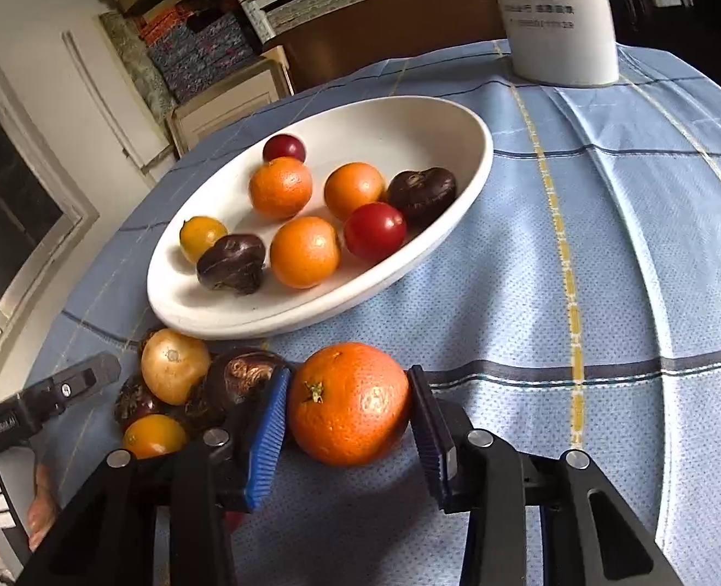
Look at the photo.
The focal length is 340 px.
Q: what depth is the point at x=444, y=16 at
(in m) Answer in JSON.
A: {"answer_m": 0.791}
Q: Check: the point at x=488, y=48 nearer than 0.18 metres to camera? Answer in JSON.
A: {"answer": false}
